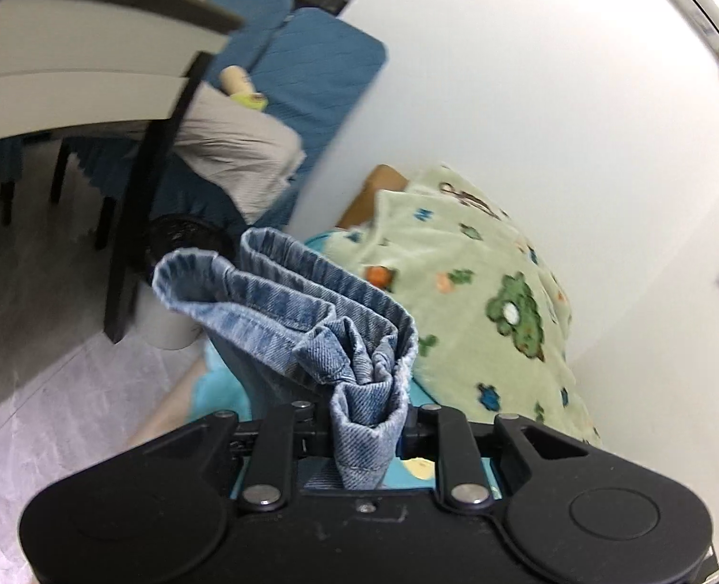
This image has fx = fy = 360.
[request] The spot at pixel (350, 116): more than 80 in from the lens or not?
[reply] no
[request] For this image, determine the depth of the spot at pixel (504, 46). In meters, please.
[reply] ~0.828 m
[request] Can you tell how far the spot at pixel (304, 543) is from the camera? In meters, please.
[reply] ~0.046 m
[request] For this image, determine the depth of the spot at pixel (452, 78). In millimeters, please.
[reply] ~909 mm
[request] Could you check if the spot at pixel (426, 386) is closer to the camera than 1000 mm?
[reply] yes
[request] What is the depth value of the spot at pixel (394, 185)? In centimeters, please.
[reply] ~99.2 cm
